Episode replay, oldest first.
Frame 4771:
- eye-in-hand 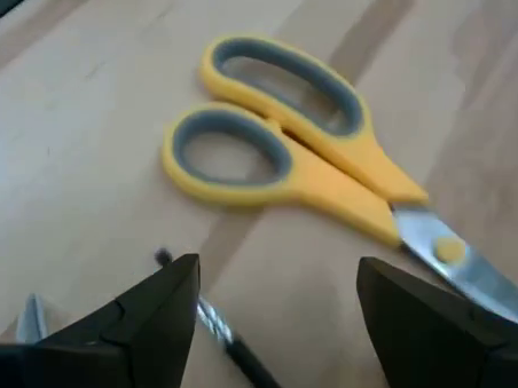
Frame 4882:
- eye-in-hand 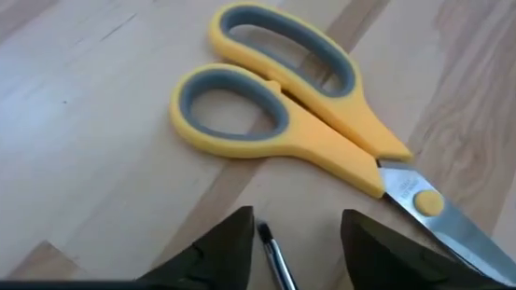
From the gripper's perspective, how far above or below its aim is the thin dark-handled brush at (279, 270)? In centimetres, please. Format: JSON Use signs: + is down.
{"down_cm": 1}
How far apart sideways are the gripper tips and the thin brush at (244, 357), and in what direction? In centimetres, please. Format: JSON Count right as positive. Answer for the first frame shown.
{"right_cm": -1}
